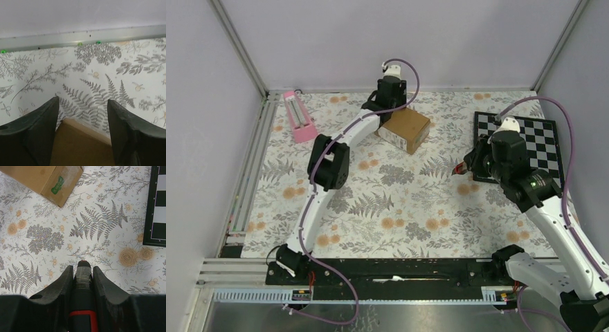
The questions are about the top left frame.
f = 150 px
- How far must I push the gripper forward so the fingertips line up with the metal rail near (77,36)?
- 154 millimeters
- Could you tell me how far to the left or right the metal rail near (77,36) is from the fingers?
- left by 14 millimeters
